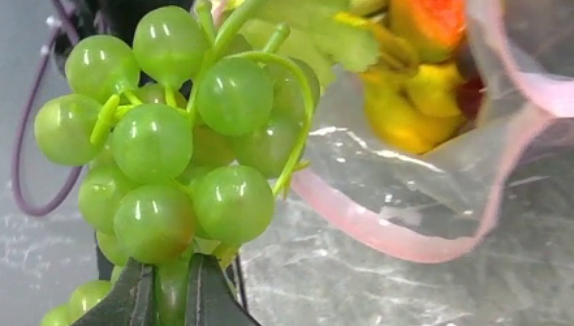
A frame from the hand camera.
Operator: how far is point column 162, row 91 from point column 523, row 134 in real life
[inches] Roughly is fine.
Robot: approx 4 inches
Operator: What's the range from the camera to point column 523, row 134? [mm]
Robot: I'd estimate 181 millimeters.
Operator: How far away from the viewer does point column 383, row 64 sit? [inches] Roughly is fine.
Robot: I'd say 12 inches.
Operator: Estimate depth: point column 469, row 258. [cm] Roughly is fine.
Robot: The depth is 39 centimeters.
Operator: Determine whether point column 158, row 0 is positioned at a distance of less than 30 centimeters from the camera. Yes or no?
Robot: no
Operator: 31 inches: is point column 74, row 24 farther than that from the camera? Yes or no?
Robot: no
